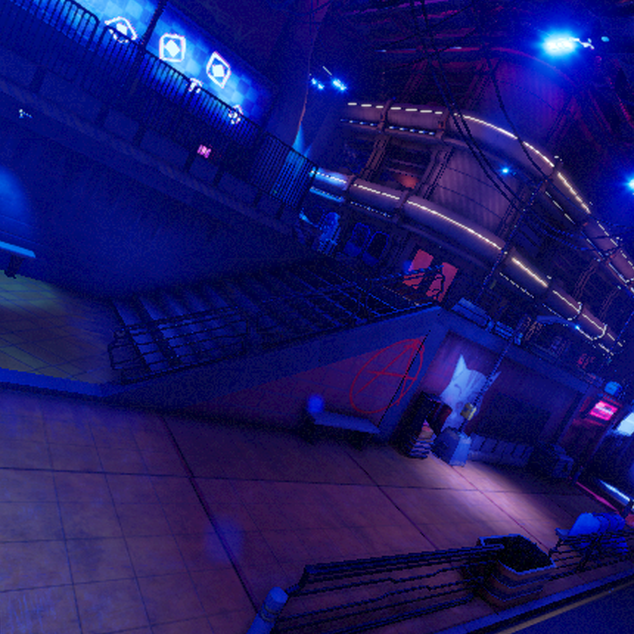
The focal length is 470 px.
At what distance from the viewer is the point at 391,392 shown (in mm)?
14089

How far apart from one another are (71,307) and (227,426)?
579 centimetres

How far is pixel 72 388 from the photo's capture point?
9.41 metres

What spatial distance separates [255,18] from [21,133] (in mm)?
12638

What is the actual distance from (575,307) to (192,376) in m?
26.3

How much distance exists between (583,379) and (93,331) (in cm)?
2060

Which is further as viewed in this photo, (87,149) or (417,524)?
(87,149)

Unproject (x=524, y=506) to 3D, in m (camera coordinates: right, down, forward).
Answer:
(7.06, 6.42, 15.15)

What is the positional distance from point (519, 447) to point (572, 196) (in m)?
13.6

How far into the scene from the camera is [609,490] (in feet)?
83.1

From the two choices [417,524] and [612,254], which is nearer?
[417,524]

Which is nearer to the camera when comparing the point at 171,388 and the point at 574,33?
the point at 171,388

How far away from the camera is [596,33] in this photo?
8.52 m

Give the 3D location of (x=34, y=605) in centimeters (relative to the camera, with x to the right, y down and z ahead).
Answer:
(-288, 299, 519)

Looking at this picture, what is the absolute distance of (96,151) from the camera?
45.0 ft

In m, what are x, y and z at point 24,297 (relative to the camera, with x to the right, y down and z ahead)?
(-7.17, -0.48, 12.67)

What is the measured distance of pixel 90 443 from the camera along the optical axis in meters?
8.25

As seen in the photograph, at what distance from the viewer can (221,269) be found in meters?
16.9

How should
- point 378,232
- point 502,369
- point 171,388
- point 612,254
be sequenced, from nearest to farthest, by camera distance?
point 171,388, point 502,369, point 378,232, point 612,254

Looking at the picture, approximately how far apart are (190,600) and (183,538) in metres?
1.10

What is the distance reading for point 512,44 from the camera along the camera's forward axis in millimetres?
21741

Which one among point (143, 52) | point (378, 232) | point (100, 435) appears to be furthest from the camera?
point (378, 232)

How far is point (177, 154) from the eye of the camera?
584 inches
